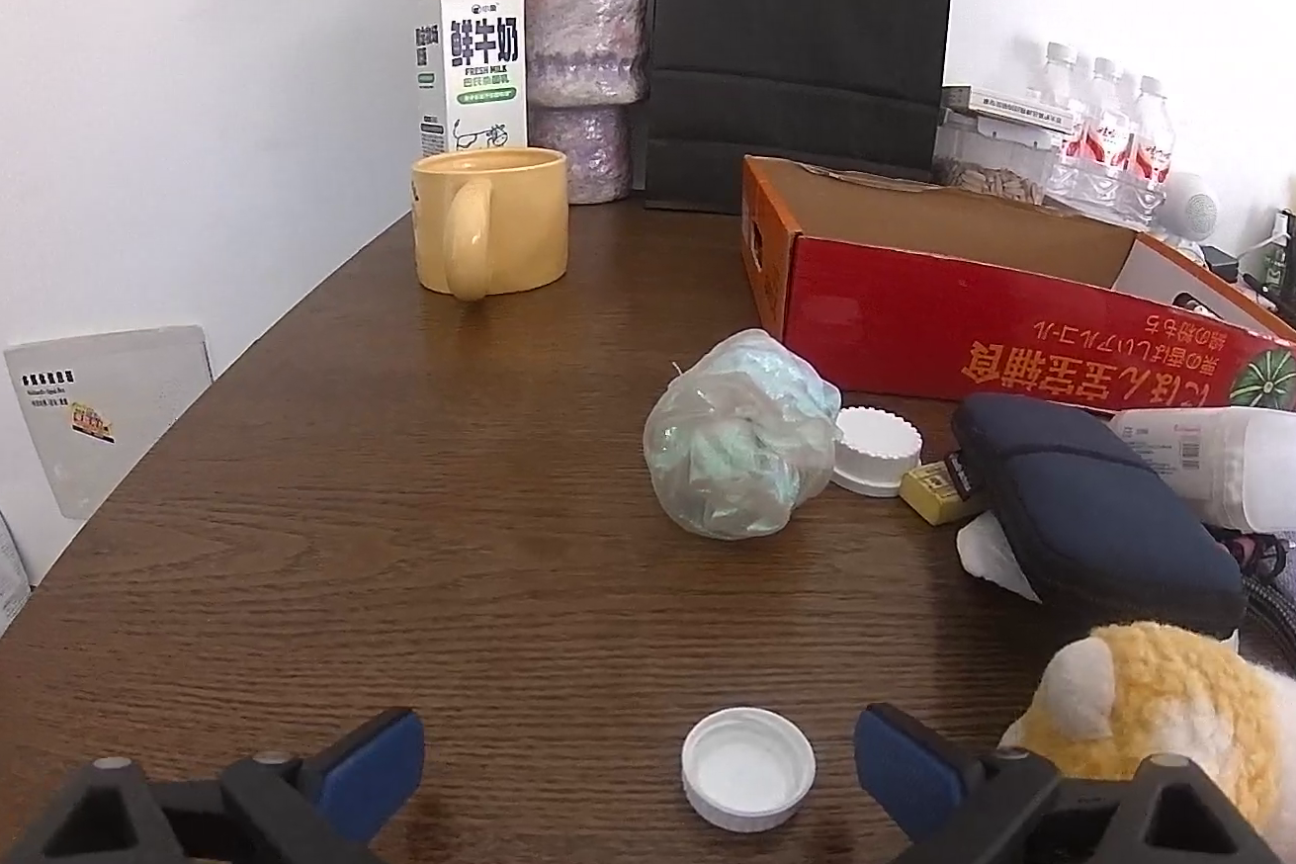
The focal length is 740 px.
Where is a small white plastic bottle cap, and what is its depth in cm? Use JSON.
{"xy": [749, 769], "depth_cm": 15.9}
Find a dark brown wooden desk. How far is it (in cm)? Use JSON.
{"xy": [349, 515], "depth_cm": 24.1}
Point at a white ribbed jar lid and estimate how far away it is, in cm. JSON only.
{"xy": [878, 452], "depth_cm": 25.5}
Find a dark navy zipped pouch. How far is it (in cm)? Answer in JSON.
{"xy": [1100, 515], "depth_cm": 17.3}
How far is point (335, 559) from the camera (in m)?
0.22
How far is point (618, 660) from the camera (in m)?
0.20
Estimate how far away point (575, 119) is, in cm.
56.8
